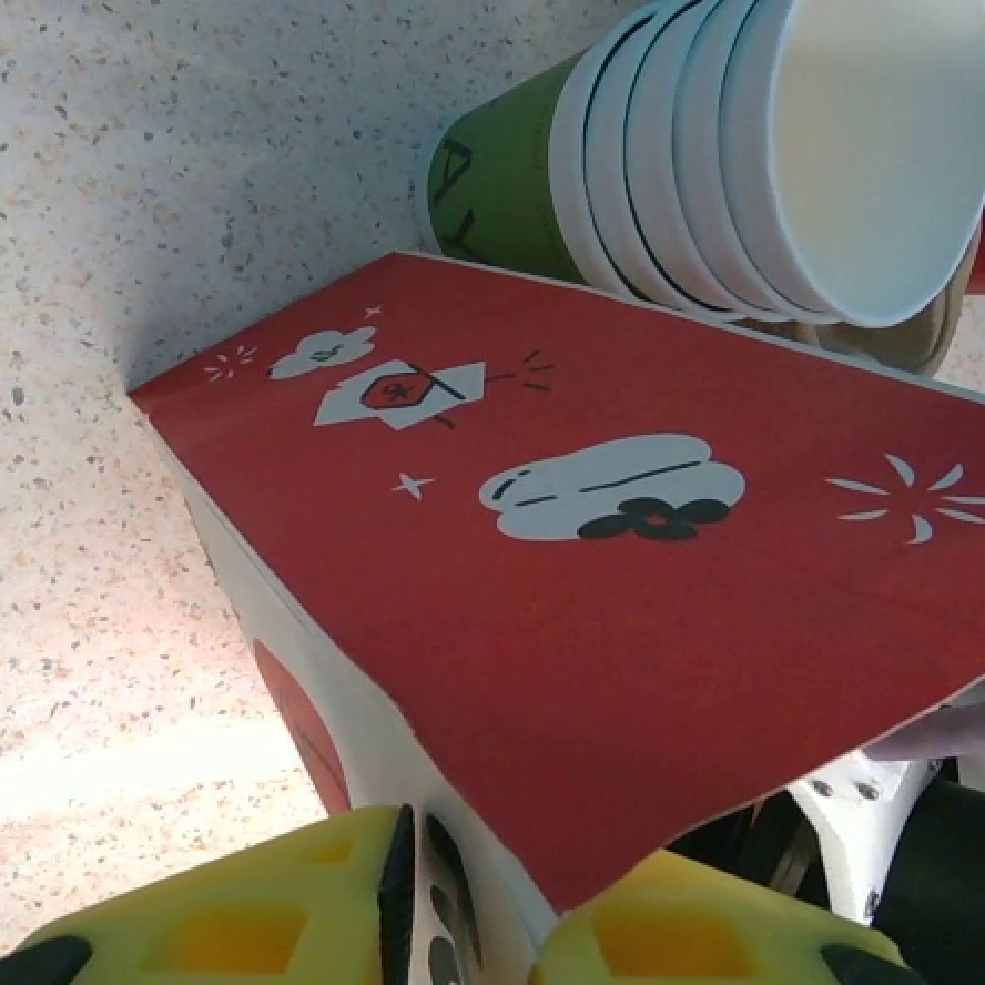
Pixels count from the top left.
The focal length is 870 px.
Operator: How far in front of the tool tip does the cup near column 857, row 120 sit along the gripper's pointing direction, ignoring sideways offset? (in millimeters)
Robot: 168 millimeters from the fingertips.
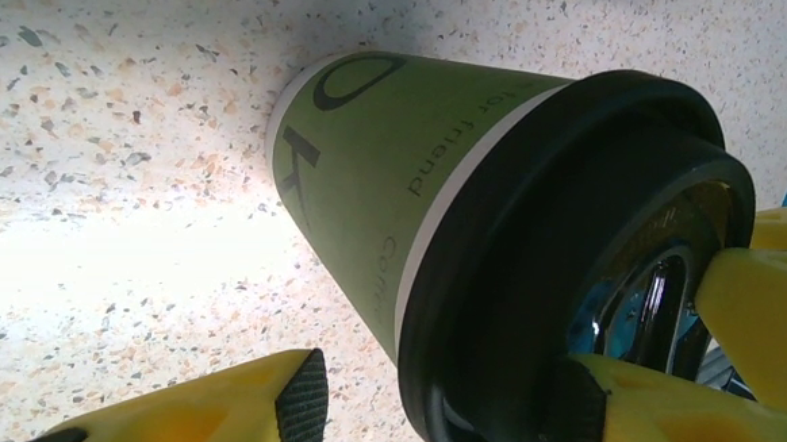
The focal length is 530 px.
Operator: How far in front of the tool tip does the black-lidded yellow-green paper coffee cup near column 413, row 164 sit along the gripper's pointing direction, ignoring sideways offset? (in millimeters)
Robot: 21 millimeters from the fingertips.
